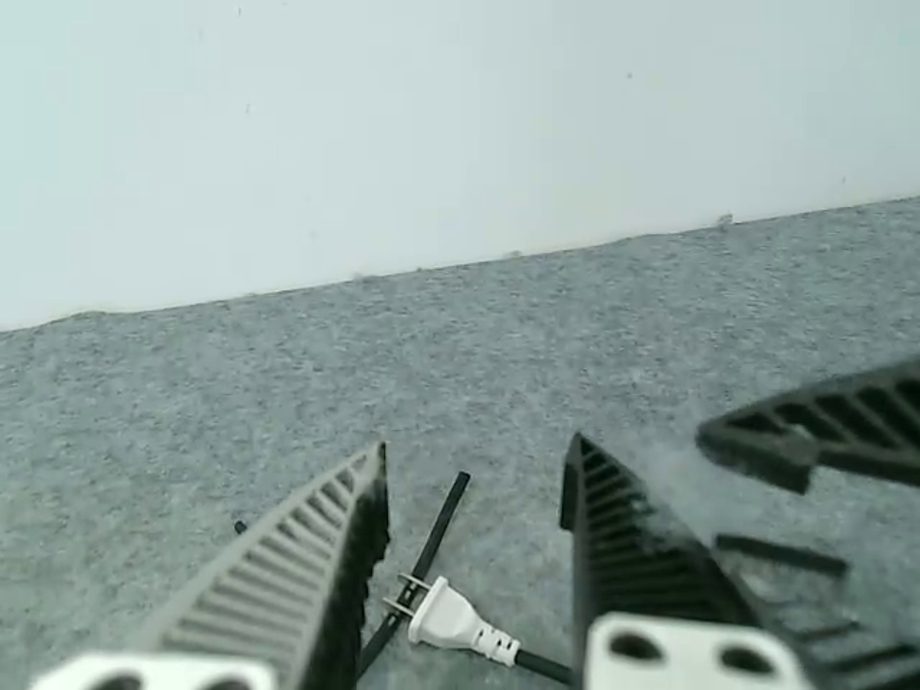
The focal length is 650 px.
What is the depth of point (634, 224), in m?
0.530
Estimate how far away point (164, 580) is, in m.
0.262
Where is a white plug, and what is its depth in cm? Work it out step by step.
Location: (446, 621)
Edge pixels: (435, 646), (470, 605)
Span in the image = √((470 - 435)² + (646 - 605)²) = 54 px
Real span ≈ 1.9 cm
Distance from the camera = focal length × real span / span in the image = 650 × 1.9 / 54 = 22.9 cm
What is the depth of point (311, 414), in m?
0.346
